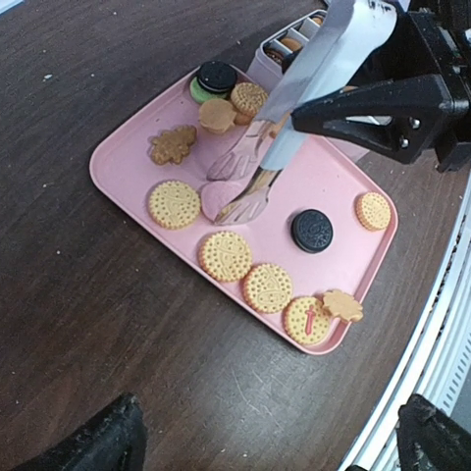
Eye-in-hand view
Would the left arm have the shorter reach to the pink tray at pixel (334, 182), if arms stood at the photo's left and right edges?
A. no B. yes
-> A
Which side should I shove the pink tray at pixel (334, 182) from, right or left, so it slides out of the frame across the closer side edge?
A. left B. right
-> A
